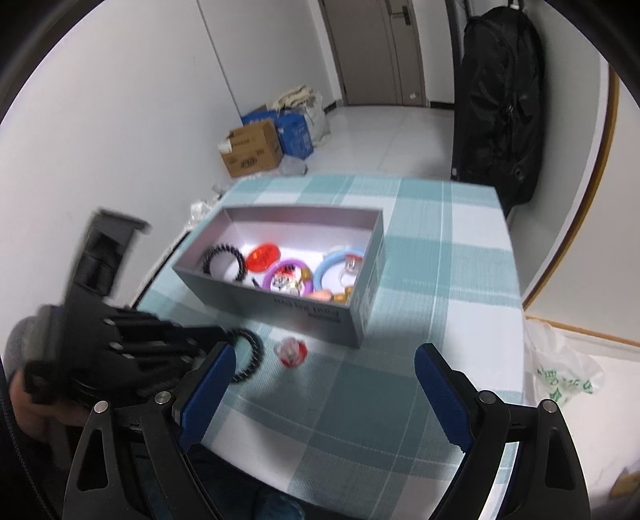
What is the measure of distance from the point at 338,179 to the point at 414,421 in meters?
0.335

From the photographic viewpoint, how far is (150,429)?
0.047 meters

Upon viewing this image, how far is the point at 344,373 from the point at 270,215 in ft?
0.555

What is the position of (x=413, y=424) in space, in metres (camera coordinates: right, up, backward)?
(0.060, -0.101, -0.140)

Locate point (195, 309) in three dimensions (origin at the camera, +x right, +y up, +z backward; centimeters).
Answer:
(-14.7, -3.6, -24.9)

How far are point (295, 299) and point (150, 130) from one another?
1.105 metres

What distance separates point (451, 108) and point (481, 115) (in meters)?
2.099

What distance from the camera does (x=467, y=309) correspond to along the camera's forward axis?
18.4 cm

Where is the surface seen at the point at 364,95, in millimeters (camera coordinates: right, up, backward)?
(385, 1806, -1952)

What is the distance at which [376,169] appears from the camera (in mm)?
1156

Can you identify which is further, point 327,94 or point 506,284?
point 327,94

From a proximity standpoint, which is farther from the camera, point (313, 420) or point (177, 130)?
point (177, 130)

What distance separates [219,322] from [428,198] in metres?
0.288

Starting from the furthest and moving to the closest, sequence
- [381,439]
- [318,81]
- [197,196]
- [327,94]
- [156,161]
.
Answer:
1. [327,94]
2. [318,81]
3. [197,196]
4. [156,161]
5. [381,439]

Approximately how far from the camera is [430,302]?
198mm

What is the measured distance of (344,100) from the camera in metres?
2.065

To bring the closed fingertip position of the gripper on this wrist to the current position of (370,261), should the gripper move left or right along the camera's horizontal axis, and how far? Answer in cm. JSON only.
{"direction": "right", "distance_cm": 3.0}

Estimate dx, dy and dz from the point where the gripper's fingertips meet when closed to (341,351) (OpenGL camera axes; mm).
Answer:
(11, -22, -60)

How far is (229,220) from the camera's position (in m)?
0.269

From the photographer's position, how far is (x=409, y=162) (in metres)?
1.150

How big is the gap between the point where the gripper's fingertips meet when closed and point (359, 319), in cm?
4.4

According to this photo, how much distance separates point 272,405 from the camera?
170 millimetres

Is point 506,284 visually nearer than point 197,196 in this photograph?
Yes

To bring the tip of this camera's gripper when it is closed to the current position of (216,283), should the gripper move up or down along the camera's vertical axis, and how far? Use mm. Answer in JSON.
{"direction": "up", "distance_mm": 32}

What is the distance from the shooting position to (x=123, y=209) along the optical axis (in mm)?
711

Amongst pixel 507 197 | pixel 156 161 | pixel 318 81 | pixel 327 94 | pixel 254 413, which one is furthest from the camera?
pixel 327 94

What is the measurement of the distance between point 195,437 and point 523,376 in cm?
21.1
